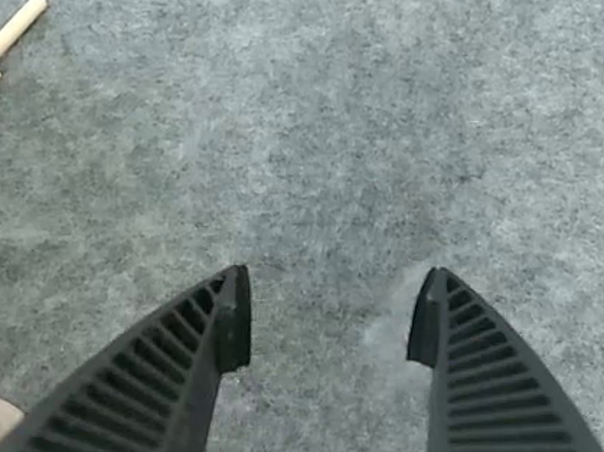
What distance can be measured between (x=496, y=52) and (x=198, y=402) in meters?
0.168

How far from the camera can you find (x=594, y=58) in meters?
0.224

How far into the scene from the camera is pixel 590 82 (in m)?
0.221

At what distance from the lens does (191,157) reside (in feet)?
0.683

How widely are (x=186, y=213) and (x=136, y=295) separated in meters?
0.029

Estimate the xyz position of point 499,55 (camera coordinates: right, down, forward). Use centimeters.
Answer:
(6.8, -5.9, 22.3)

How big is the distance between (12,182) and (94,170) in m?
0.026

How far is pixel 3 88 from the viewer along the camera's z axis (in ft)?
0.701

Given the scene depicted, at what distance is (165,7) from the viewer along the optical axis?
0.739 ft

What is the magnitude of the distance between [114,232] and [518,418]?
0.455 ft

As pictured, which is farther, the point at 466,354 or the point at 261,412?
the point at 261,412

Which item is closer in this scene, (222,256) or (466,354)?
(466,354)

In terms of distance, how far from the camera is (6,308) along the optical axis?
0.632 feet

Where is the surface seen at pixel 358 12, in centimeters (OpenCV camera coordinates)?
(2.0, -7.6, 22.7)

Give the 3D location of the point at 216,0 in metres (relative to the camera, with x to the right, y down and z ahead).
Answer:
(-0.030, -0.080, 0.227)

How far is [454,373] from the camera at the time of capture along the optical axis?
0.354ft

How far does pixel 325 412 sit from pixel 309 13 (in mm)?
133

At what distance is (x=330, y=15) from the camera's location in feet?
0.743

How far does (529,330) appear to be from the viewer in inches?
7.71

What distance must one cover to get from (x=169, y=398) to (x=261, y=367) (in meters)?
0.089

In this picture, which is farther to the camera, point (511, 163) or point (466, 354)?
point (511, 163)
